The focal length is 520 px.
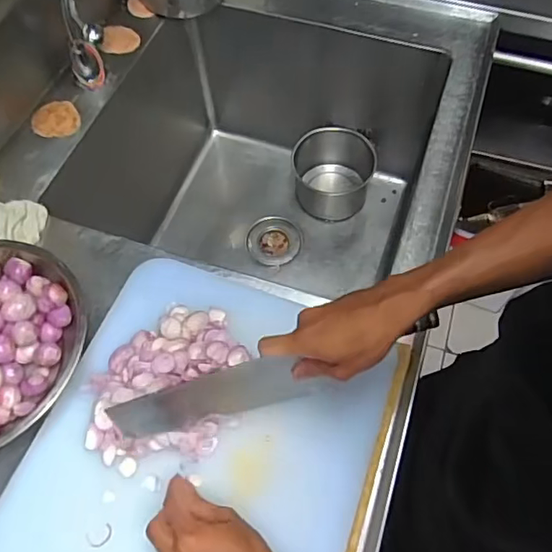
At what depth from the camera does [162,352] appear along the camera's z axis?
1.925ft

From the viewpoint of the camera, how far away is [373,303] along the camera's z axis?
449 mm

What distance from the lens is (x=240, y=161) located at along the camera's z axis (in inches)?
49.32

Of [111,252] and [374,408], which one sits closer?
[374,408]

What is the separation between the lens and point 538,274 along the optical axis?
17.17 inches

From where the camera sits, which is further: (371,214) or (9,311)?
(371,214)

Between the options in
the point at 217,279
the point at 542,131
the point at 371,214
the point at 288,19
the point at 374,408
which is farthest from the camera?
the point at 542,131

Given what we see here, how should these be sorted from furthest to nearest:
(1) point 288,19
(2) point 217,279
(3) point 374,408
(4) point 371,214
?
(4) point 371,214 → (1) point 288,19 → (2) point 217,279 → (3) point 374,408

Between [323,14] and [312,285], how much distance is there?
513 millimetres

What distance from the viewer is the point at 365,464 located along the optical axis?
0.56 m

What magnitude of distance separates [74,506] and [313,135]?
2.784 ft

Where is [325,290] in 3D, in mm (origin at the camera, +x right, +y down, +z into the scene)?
(104, 28, 1069)

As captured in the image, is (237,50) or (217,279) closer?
(217,279)

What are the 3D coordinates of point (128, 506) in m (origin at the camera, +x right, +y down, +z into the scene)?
(-0.148, 0.233, 0.543)

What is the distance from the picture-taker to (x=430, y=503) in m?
0.49

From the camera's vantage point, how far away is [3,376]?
597 millimetres

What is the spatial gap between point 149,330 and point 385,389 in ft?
0.94

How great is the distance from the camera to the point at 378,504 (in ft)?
1.82

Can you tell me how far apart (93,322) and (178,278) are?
0.405ft

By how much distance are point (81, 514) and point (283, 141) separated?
87.3 centimetres

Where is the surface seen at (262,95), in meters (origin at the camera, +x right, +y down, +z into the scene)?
(-0.026, -0.380, 1.082)

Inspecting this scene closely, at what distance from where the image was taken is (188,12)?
92.0 cm

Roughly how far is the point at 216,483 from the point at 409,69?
0.77 metres
